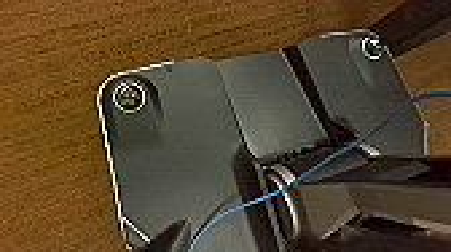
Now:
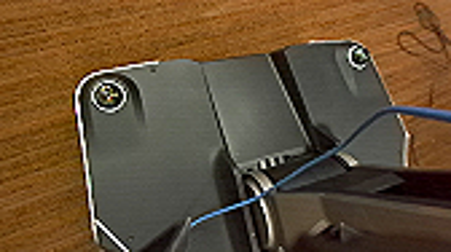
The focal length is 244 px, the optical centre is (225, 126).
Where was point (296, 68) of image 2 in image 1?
[310, 62]
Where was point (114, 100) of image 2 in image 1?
[133, 100]
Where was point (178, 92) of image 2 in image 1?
[195, 90]
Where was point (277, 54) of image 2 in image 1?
[291, 49]
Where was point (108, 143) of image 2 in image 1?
[131, 142]
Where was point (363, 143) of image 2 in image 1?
[382, 134]
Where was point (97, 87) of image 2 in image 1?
[118, 88]
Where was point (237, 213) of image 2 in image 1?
[259, 207]
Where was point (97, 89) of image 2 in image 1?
[118, 91]
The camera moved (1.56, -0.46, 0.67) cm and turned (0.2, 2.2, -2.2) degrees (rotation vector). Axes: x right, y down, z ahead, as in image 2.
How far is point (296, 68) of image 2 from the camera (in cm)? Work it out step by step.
In image 1: (310, 62)
Lens distortion: small
Without the rotation = (310, 62) rotated by (-0.2, -2.2, 2.2) degrees = (302, 67)
Disparity in x = 302 - 296 = 6 px, too small to triangulate
Depth by eye ≈ 52.6 cm
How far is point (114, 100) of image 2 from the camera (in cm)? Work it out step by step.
In image 1: (133, 100)
Lens distortion: small
Without the rotation = (133, 100) rotated by (-0.2, -2.2, 2.2) degrees = (123, 97)
Disparity in x = 123 - 114 = 9 px, too small to triangulate
Depth by eye ≈ 40.9 cm
